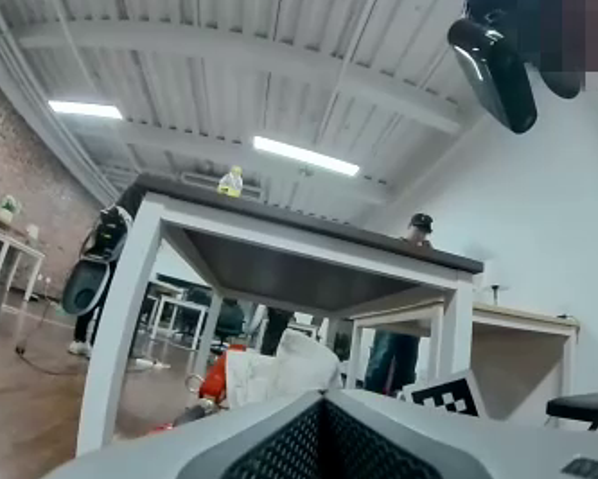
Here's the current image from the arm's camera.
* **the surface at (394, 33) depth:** 205.4 centimeters
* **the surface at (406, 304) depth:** 92.9 centimeters
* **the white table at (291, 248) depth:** 56.4 centimeters
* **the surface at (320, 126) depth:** 337.3 centimeters
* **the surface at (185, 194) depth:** 55.0 centimeters
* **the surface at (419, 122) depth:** 293.3 centimeters
